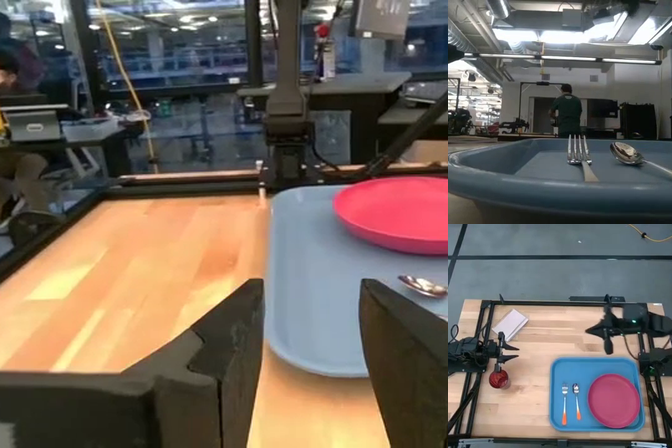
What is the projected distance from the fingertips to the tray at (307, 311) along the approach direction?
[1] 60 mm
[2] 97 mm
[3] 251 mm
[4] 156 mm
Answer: 3
